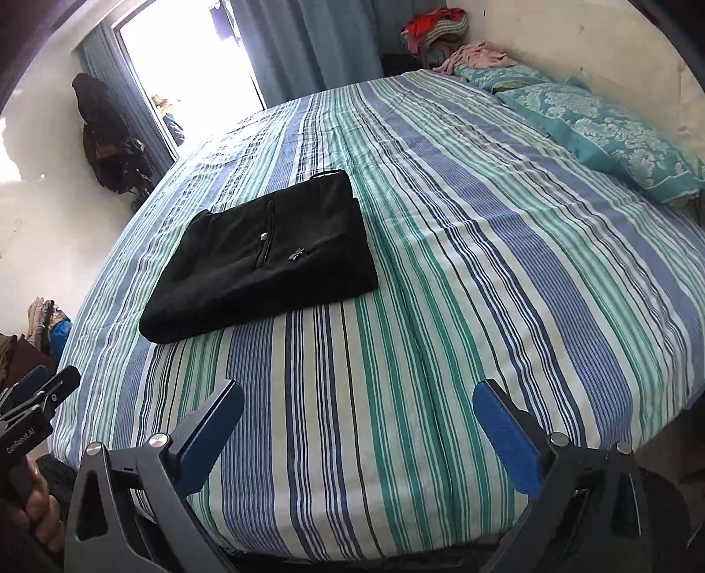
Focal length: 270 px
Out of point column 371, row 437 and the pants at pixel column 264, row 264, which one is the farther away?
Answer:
The pants at pixel column 264, row 264 is farther.
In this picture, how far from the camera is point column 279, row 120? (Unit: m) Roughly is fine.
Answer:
It's about 0.93 metres away.
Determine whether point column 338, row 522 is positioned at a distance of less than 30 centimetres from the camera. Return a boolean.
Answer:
true
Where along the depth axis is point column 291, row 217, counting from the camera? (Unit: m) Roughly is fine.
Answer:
Close to 0.31 metres.
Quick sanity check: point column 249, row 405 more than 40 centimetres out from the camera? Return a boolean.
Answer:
false
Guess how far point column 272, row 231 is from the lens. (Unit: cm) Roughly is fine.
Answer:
That's 31 centimetres.
